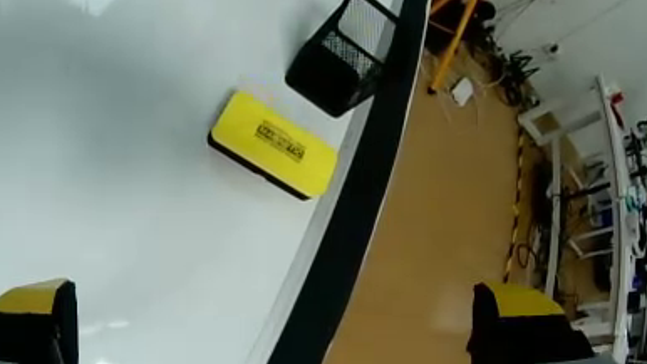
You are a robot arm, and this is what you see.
1. Is the width of the eraser above 9.7 cm? Write 1 for yes and 0 for no.
0
2. Measure longest side of the eraser. Measure in cm.
11.1 cm
